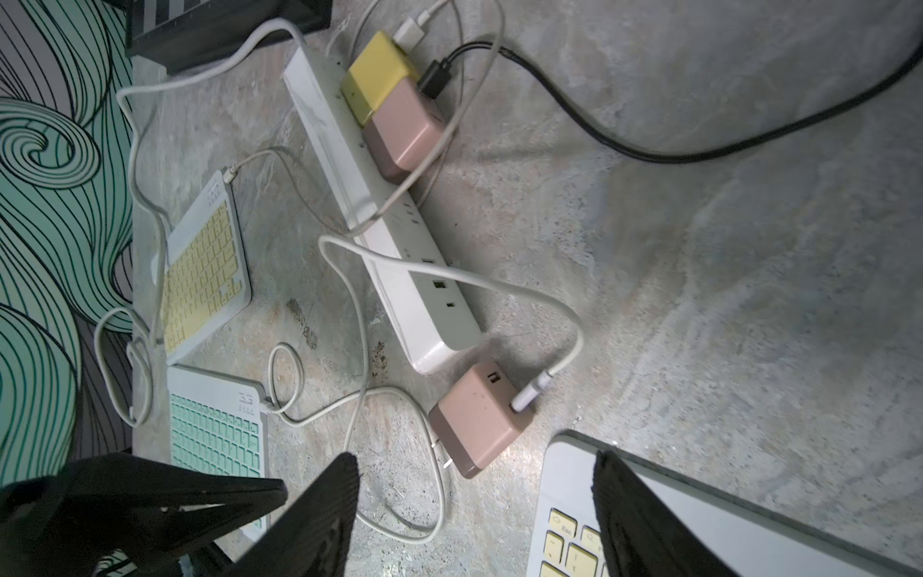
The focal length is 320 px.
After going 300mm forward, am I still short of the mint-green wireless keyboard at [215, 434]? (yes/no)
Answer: No.
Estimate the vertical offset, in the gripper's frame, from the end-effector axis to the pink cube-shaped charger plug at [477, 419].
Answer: Down 47mm.
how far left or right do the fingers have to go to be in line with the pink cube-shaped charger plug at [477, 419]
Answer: Right 3mm.
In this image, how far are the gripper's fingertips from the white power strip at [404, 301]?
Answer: Roughly 93mm.
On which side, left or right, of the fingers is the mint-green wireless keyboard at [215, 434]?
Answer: Left.
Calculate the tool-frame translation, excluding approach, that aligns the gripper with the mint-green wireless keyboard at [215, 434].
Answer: Left 303mm, down 230mm.
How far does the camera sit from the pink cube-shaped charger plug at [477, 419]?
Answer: Roughly 170mm.
